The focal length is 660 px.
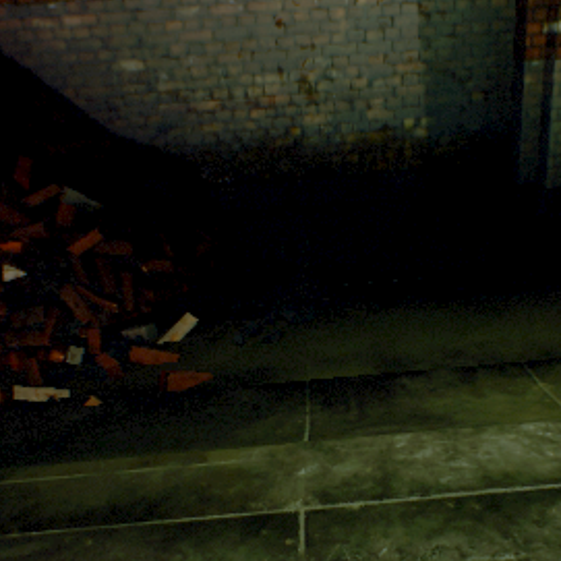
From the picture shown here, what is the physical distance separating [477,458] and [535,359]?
6.44ft

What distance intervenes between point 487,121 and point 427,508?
5.08 meters

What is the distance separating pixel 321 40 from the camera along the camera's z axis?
6.23 m

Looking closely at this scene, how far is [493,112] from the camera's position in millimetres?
6345

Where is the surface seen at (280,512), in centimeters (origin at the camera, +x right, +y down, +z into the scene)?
(0, 77, 211)

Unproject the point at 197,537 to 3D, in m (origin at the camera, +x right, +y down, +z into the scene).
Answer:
(-0.26, 0.82, 2.04)

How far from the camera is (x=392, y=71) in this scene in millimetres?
6281

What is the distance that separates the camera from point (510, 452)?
89.4 inches

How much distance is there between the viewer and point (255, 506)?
2.16m

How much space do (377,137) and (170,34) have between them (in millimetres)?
1998

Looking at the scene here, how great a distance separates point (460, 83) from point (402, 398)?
152 inches

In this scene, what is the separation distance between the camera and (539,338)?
4279 millimetres

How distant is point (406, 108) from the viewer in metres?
6.37

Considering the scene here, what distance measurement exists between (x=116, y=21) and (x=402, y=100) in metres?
2.55

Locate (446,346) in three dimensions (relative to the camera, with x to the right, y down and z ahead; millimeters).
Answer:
(1115, 457, 4317)

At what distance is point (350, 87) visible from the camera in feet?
20.8

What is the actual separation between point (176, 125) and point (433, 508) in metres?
5.14

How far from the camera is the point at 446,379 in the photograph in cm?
359
